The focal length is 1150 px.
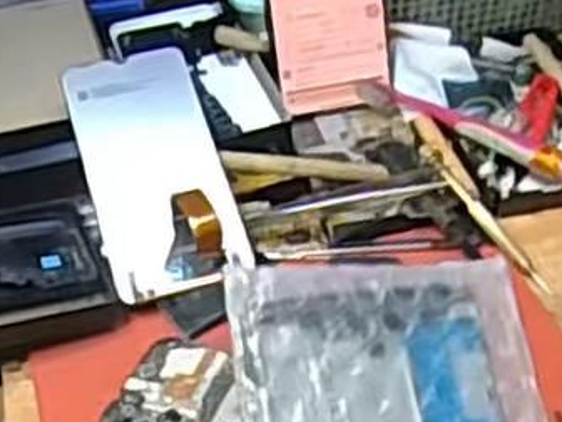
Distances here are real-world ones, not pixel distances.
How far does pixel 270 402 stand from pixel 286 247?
1.126ft

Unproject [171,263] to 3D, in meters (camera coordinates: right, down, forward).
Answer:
(-0.056, 0.027, 0.595)

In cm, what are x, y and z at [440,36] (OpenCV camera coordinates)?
(10.4, -11.4, 74.6)

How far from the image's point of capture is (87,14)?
72.3 centimetres

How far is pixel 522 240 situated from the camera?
2.029ft

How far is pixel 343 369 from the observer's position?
0.976ft

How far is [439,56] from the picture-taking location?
0.74 m

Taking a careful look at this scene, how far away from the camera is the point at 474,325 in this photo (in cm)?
31.7

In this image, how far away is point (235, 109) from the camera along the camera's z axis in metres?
0.71

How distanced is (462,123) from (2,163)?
264 millimetres

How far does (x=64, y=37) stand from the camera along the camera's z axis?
71.1cm

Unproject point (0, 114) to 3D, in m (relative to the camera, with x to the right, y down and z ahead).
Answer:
(-0.160, -0.055, 0.663)

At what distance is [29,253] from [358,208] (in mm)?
179

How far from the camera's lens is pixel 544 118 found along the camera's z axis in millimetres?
694

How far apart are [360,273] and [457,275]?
30 millimetres

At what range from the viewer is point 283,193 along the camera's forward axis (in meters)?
0.65
